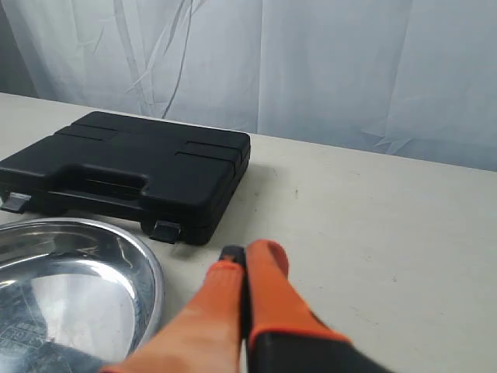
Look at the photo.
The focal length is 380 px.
left/right + up/down from the gripper's centerline to the steel bowl at 81,284 Answer: left by 15.7 centimetres, down by 16.2 centimetres
Quick one: fingertip distance to the black tool case at 168,176? Answer: 34.5 centimetres
how far ahead of the gripper tips is the steel bowl at 81,284 along its axis Answer: 21.2 centimetres
